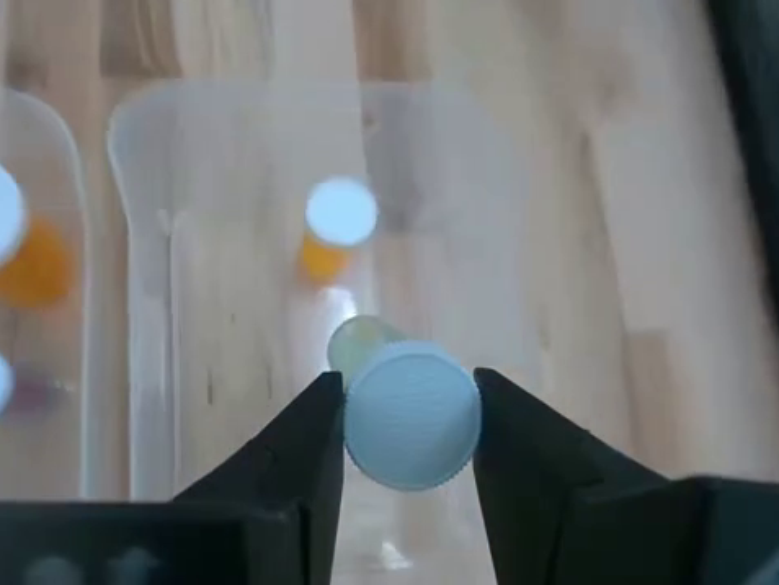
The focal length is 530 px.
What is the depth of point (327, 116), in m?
0.279
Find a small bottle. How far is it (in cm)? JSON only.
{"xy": [342, 203], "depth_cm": 19.8}
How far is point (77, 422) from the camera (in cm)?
22.9
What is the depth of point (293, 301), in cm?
25.5
